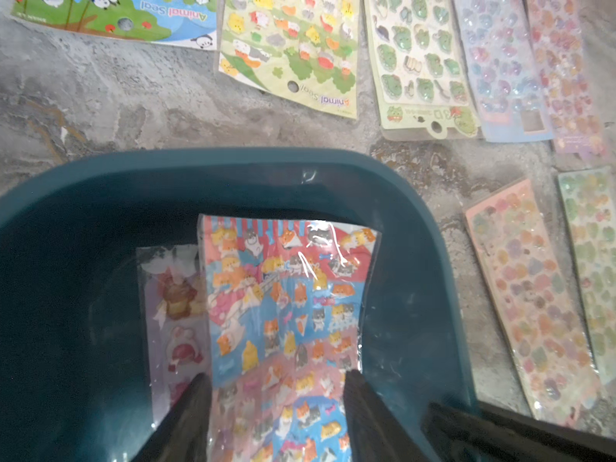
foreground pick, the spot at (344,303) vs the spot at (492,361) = the spot at (344,303)
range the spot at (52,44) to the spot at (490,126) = 30.4 cm
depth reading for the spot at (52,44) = 11.5 cm
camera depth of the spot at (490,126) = 24.1 cm
